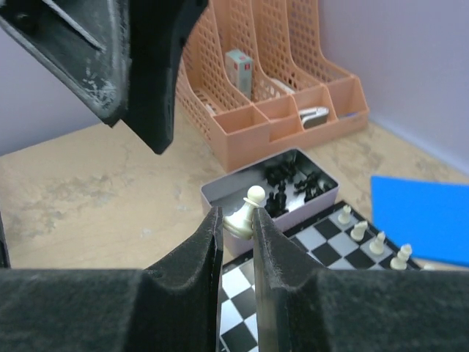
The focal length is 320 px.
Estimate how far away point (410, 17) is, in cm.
56.1
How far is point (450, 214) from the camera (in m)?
0.491
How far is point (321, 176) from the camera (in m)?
0.522
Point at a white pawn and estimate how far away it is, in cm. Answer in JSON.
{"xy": [237, 223], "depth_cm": 14.0}
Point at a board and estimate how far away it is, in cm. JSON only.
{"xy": [321, 236], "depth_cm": 45.5}
